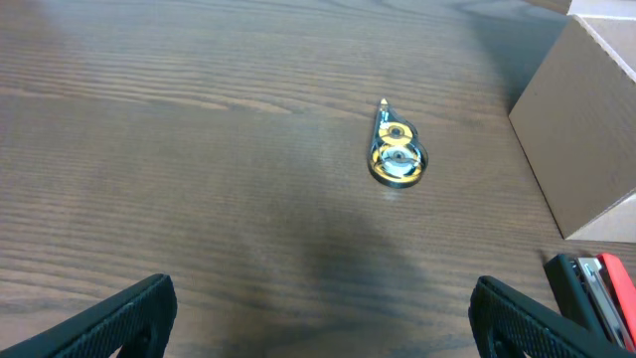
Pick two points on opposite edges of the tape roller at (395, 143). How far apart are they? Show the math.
True size ≈ 4.5 cm
Edges: (371, 139), (425, 150)
Apparent size = √((425 - 371)² + (150 - 139)²) = 55 px
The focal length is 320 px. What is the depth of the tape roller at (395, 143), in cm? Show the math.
Distance from the camera = focal length × true size / apparent size = 320 × 4.5 / 55 = 26.2 cm
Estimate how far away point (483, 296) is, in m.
0.088
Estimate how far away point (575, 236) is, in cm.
22.5
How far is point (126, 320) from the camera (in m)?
0.074
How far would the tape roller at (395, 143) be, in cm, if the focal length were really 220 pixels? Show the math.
Distance from the camera = focal length × true size / apparent size = 220 × 4.5 / 55 = 18.0 cm
